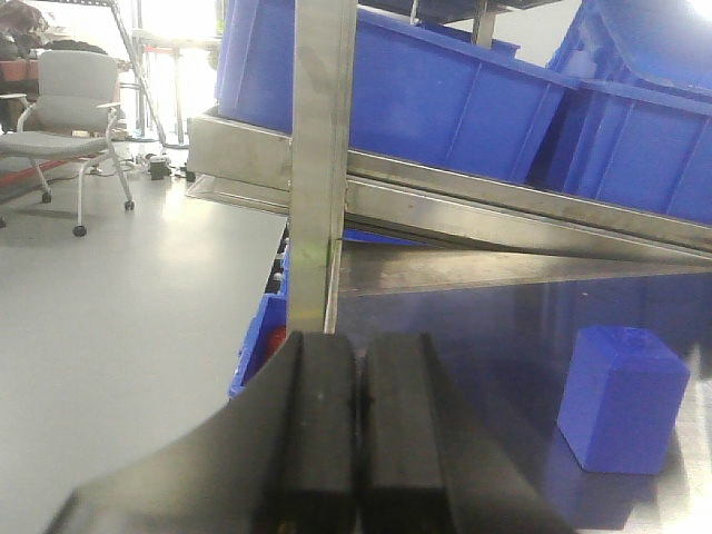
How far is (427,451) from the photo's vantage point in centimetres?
7.7

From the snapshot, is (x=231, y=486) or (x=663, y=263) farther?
(x=663, y=263)

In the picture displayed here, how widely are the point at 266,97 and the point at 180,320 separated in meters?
1.292

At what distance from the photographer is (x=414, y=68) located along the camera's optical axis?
697 mm

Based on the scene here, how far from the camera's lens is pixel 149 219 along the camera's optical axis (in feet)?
8.868

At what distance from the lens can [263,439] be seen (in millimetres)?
77

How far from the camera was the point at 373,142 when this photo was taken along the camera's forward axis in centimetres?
72.6

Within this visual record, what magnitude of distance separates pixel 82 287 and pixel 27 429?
0.764 meters

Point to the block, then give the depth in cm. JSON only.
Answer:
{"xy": [622, 398], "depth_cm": 30.4}

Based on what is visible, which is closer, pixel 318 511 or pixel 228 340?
pixel 318 511

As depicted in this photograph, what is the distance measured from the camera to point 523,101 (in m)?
0.726

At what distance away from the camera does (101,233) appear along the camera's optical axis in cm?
250.1

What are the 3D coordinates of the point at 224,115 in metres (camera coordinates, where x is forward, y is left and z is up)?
(0.699, 0.149, 0.162)

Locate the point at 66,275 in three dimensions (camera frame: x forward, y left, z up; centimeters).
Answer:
(207.7, 103.1, -12.3)

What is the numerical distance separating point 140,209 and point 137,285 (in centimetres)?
91.5

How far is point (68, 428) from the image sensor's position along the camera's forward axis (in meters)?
1.315

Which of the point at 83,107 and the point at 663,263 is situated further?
the point at 83,107

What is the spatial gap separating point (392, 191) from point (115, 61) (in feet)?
8.407
